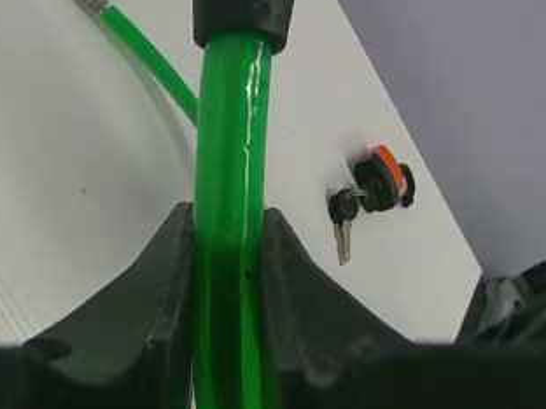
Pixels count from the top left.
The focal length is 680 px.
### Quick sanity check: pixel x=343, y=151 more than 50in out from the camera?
nope

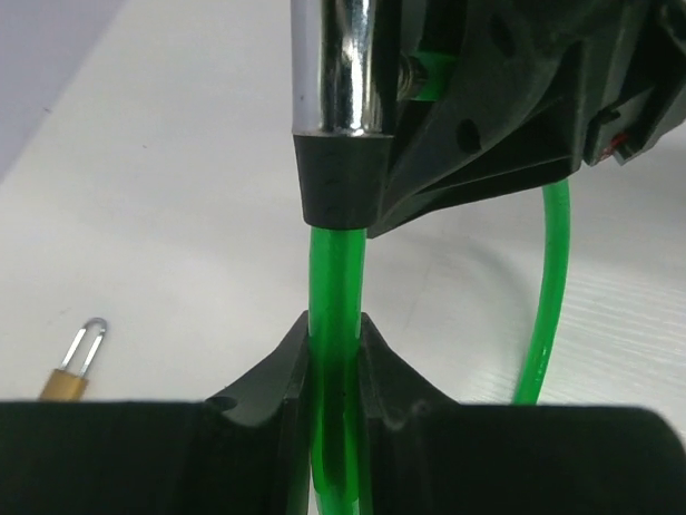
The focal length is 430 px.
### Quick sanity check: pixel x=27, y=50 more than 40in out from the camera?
nope

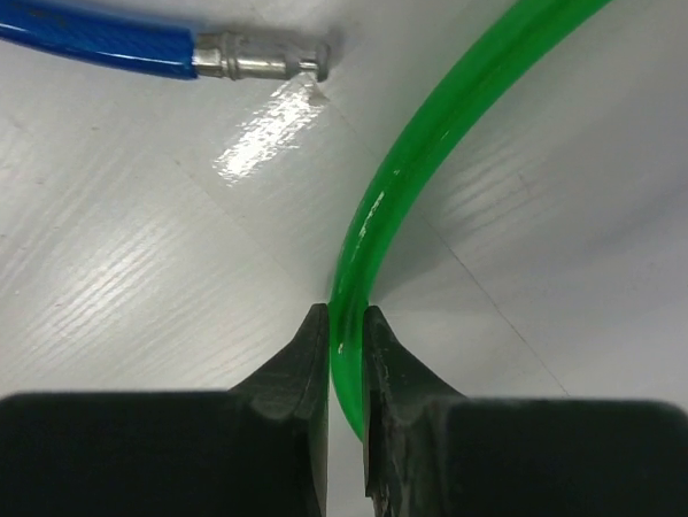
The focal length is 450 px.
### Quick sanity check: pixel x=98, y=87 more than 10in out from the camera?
nope

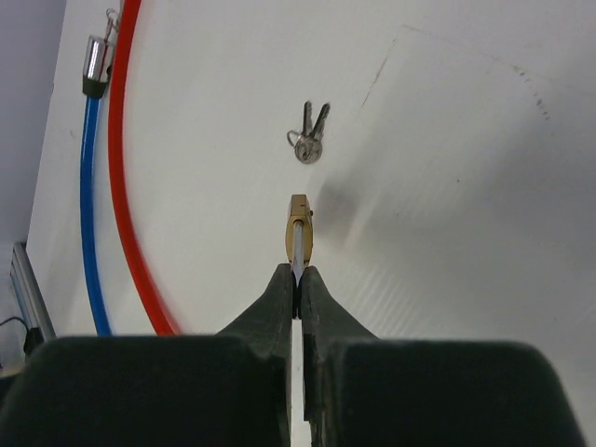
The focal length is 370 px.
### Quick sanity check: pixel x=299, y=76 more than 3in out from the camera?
yep

